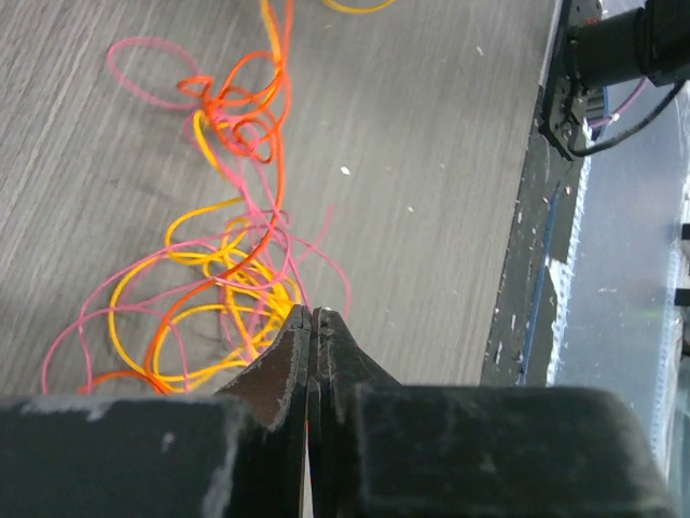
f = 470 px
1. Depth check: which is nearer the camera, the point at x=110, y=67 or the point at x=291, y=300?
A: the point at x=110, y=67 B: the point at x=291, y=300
A
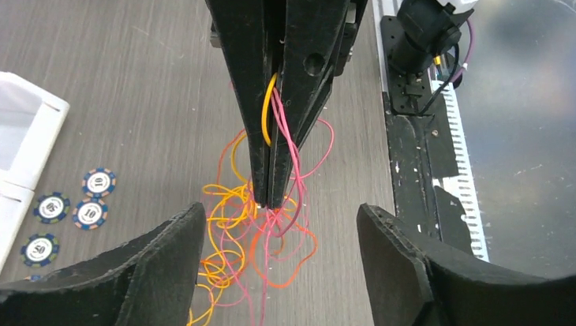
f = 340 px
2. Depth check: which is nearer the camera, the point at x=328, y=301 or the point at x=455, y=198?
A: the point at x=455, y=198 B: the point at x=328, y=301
B
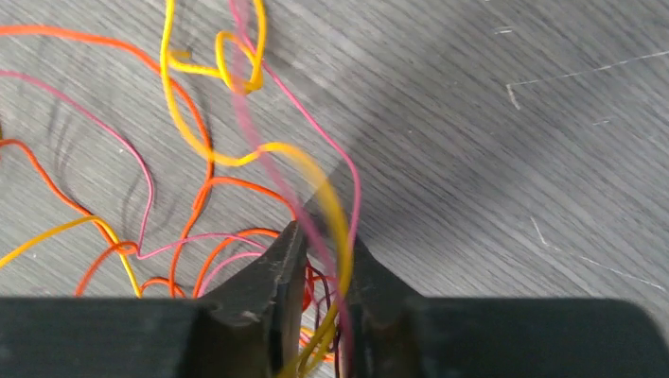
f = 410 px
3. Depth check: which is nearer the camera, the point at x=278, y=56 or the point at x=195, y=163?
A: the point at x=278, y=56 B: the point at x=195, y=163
A
